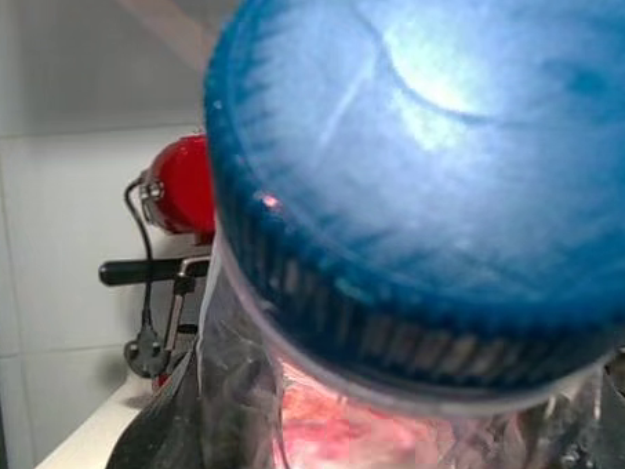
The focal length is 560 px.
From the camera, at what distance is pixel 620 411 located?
6.5cm

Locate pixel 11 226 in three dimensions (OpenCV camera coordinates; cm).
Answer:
(-38.4, -0.9, 72.9)

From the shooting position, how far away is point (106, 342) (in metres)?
0.743

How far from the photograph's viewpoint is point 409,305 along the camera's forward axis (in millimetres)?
51

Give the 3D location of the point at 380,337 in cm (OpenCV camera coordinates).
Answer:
(0.7, 1.0, 5.5)

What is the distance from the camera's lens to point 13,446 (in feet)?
2.439

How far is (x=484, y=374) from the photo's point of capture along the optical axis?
2.15 inches

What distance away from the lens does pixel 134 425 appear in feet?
0.222

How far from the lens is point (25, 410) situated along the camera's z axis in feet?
2.432

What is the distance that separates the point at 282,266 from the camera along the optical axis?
2.22 inches

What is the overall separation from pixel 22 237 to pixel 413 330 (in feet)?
2.553
